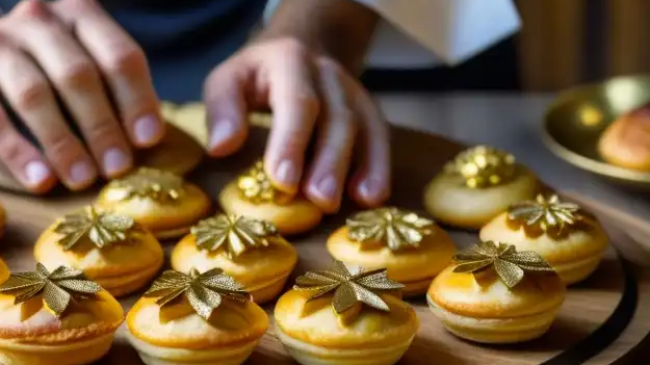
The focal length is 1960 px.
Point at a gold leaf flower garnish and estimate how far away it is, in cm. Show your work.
Position in the image: (197, 290)
Edges: (148, 288), (250, 295)
Apparent size = √((250 - 148)² + (295 - 288)²) = 102 px
True size ≈ 4.5 cm
Distance = focal length × true size / apparent size = 1960 × 4.5 / 102 = 86.5 cm
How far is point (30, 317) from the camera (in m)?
0.853
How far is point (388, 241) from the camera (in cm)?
93.2
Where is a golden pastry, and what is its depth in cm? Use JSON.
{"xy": [49, 319], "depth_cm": 85.1}
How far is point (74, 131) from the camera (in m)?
1.084
